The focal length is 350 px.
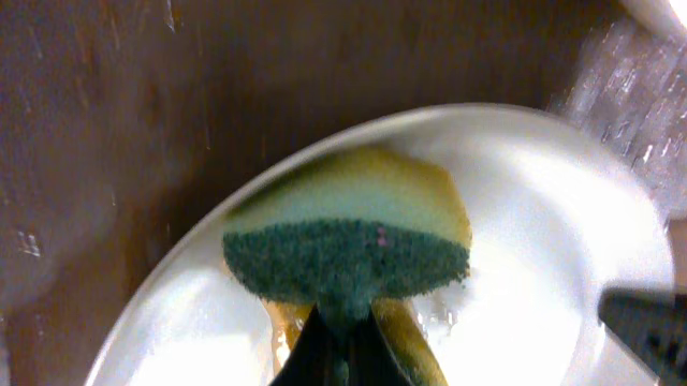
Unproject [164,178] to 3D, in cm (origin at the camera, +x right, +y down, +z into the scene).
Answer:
(-4.4, -0.4, 8.6)

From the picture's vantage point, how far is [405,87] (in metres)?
0.10

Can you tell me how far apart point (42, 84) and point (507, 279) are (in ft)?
0.46

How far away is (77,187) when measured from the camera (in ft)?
0.27

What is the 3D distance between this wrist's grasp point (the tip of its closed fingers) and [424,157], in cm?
5.0

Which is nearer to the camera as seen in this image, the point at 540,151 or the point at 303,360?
the point at 303,360

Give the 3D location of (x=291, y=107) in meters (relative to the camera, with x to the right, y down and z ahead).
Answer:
(-0.014, -0.022, 0.090)

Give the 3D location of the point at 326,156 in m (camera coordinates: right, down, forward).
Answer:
(-0.004, -0.010, 0.088)

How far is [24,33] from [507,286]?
0.15m

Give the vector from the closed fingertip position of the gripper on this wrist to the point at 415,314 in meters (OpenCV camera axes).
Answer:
(0.024, 0.005, 0.016)

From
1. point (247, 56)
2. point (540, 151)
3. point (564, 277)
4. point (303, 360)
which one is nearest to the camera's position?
point (303, 360)

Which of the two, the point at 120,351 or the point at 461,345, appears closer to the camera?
the point at 120,351

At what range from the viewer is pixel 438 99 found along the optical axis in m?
0.10

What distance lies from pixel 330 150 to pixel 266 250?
0.03 metres

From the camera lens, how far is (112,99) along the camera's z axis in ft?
0.26

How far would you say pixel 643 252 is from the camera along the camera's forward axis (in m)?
0.14

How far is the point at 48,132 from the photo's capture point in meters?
0.08

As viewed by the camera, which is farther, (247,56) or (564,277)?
(564,277)

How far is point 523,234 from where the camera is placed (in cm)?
11.6

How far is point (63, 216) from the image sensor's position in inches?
3.22

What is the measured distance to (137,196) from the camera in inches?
3.35

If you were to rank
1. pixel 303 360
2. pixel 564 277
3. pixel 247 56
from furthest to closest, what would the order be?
pixel 564 277
pixel 247 56
pixel 303 360

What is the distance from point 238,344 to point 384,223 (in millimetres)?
58

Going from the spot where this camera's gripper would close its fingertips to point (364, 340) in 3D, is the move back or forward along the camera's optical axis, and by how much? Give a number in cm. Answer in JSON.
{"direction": "back", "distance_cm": 2.5}

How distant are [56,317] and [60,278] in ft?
0.04

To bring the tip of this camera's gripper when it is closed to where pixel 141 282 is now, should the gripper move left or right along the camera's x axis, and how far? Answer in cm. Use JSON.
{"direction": "left", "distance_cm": 5.2}

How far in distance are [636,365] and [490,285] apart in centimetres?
8.7
